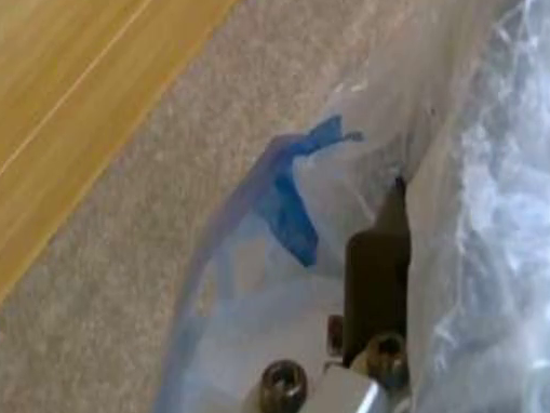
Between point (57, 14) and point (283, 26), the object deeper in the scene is point (283, 26).
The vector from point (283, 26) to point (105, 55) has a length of 215 millimeters.
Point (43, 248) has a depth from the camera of 507 millimeters.
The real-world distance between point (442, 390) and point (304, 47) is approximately 546 millimeters.
